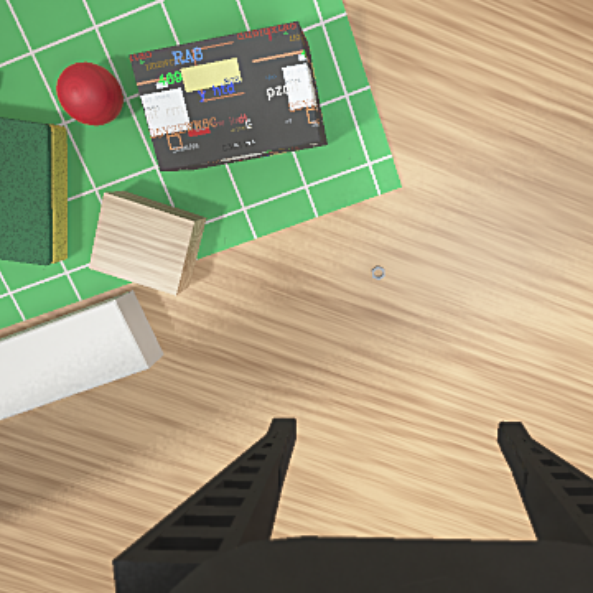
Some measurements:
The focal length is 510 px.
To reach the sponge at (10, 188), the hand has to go left.
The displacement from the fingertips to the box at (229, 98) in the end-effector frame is 4 inches left, 5 inches up and 6 inches forward.
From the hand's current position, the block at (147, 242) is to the left.
